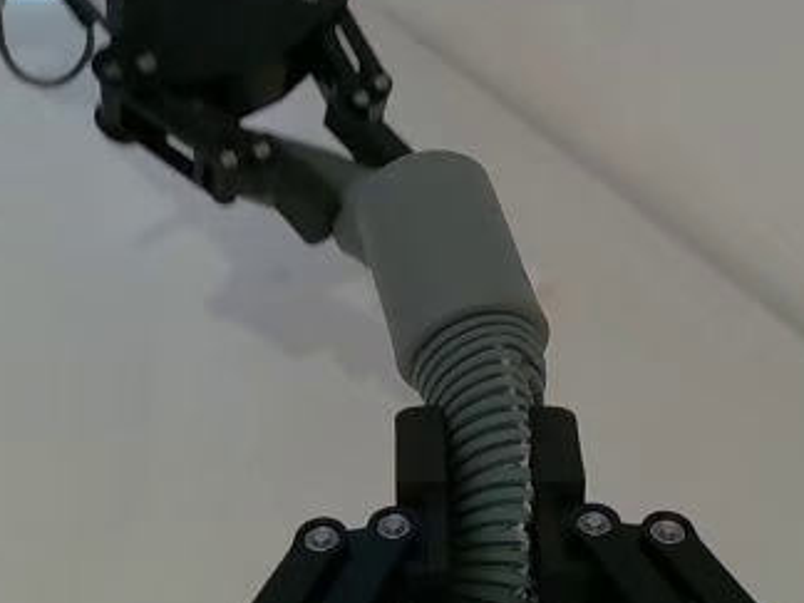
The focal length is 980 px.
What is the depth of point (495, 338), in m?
0.17
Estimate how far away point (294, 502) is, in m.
0.35
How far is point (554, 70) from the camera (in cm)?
61.8
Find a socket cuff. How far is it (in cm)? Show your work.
Position in the image: (442, 259)
Edges: (375, 288), (509, 235)
Size in pixels = sqrt((509 - 375)^2 + (288 - 235)^2) = 144 px
True size: about 2.7 cm
Depth = focal length * true size / size in pixels = 980 * 2.7 / 144 = 18.4 cm
